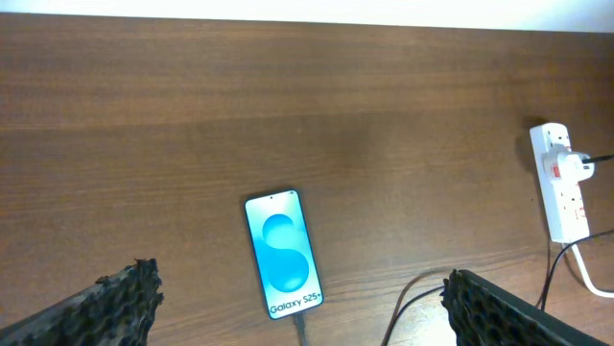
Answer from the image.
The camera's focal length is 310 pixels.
Input: how far ahead of the gripper tips is the phone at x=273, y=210 along its axis
a) 27.9 centimeters
b) 58.4 centimeters
Output: a) 27.9 centimeters
Input: lateral offset of the phone from the end effector's fingertips.
a) right 4.5 centimeters
b) left 4.5 centimeters
Output: b) left 4.5 centimeters
